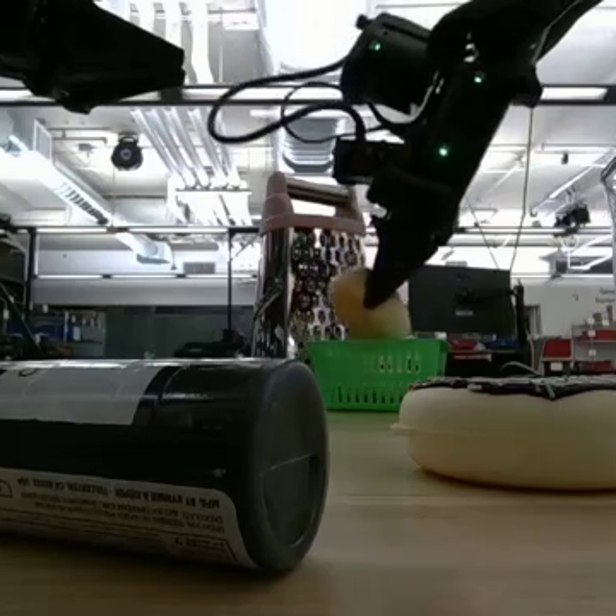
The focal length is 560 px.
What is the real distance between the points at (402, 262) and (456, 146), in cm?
9.7
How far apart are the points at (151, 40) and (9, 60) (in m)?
0.084
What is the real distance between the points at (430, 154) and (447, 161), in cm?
1.4
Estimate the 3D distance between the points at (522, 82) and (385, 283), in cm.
18.3
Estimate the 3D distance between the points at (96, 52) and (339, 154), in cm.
19.0
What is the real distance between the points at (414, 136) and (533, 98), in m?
0.096
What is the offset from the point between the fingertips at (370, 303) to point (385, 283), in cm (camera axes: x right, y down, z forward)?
1.1, -1.7, -1.5
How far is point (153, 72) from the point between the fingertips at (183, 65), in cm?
3.4
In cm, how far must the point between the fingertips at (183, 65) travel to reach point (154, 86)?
3.4
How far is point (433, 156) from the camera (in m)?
0.431
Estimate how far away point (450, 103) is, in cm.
42.8
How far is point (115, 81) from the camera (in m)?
0.402
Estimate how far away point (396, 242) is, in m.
0.454
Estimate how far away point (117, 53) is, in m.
0.337
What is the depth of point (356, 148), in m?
0.431
